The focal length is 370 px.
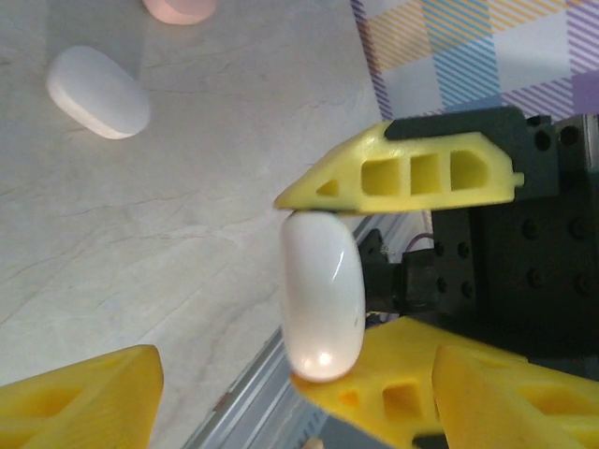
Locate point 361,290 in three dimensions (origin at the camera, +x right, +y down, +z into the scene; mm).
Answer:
(18, 17, 99)

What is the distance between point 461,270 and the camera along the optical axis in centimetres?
14.7

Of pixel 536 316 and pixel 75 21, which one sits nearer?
pixel 536 316

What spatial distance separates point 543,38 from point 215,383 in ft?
2.001

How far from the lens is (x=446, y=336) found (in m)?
0.120

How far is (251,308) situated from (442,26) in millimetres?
520

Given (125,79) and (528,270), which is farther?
(125,79)

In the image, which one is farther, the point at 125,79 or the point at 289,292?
the point at 125,79

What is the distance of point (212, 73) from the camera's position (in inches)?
12.69

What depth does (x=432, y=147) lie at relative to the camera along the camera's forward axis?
100 mm

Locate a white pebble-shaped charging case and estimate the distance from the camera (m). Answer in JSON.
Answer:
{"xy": [322, 295], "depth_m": 0.091}

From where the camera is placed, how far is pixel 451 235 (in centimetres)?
15.1

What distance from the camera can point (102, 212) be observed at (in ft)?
0.791

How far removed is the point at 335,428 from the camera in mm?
445

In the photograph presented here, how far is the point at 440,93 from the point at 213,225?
0.487 meters

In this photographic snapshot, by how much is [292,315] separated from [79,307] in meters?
0.190

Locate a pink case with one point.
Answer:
[177,8]

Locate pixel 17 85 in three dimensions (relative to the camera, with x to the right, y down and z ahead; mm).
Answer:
(-158, -80, 208)

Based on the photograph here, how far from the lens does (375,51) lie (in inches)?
24.83
